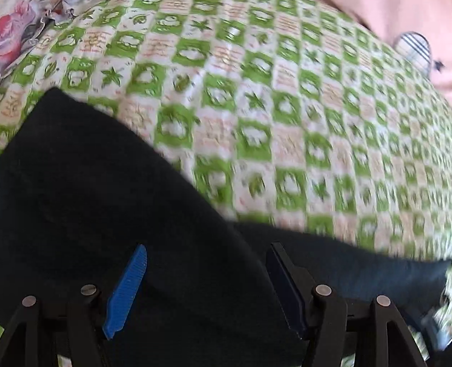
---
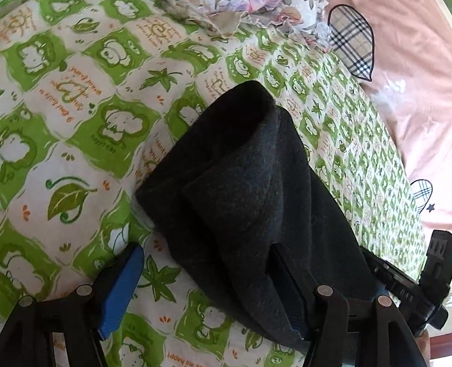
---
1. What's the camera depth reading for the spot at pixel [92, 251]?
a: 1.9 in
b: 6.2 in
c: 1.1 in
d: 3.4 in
d: 3.4 in
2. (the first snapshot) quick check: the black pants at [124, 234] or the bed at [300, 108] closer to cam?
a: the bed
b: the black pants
b: the black pants
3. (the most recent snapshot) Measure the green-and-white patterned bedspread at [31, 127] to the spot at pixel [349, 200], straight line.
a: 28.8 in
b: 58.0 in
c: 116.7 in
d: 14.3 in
d: 14.3 in
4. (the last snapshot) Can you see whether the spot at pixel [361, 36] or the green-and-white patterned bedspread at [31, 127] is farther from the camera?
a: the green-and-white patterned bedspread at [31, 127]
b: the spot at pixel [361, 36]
b: the spot at pixel [361, 36]
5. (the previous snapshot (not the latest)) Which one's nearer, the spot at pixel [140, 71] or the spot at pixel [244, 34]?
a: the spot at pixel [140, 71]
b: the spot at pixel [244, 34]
a: the spot at pixel [140, 71]
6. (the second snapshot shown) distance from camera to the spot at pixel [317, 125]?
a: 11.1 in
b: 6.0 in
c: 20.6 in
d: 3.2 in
a: 11.1 in
